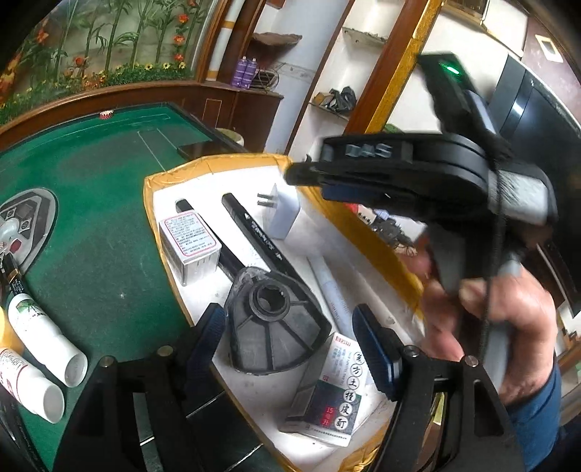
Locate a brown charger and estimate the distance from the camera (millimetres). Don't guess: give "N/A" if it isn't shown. N/A
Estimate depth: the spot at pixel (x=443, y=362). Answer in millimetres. Roughly 63mm.
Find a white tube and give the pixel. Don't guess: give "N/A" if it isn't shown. (x=330, y=290)
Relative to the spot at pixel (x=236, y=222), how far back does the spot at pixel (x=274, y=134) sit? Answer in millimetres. Roughly 1347mm.
